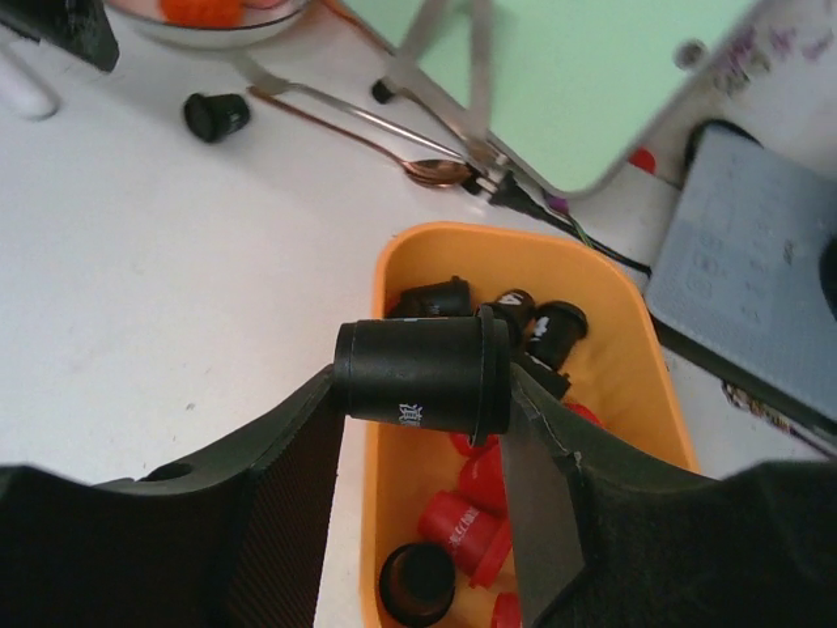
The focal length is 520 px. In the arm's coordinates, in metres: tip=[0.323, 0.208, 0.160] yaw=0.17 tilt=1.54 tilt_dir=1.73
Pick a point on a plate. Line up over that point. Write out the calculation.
Plate: at (263, 22)
Spot straight below the gripper: (402, 379)
Error right in the picture: about -0.118 m
Error up in the picture: about 0.399 m
Picture right, in the arm's axes = (cos(yaw), sin(yaw)) = (cos(0.17), sin(0.17)) = (0.986, 0.169)
Picture up, in the arm's axes = (-sin(yaw), cos(yaw)) = (-0.169, 0.986)
Move = error right * picture right + error up * picture up = -0.118 * (0.986, 0.169) + 0.399 * (-0.169, 0.986) = (-0.184, 0.373) m
New position = tip + move = (0.323, 0.208) + (-0.184, 0.373) = (0.139, 0.581) m
Length of the move = sqrt((-0.184)^2 + 0.373^2) = 0.416 m
Lined up before the move (within 0.02 m)? 0.416 >= 0.02, so no
